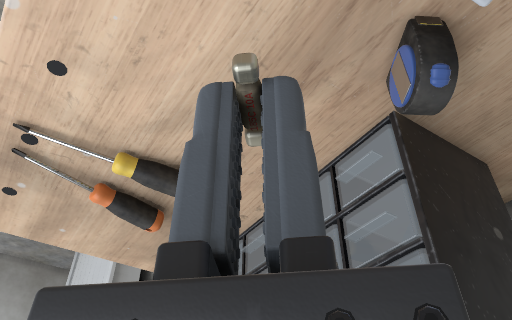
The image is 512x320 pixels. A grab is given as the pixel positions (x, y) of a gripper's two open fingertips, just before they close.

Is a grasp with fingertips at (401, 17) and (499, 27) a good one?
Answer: No

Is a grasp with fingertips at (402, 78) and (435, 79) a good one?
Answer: No

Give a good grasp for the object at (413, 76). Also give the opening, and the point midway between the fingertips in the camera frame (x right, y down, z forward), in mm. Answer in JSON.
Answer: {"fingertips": [[376, 70], [462, 81]], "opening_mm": 78, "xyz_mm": [141, -72, 375]}

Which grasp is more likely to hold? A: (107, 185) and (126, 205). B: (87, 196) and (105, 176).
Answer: B

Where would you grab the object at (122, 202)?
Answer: [[84, 192], [101, 177]]

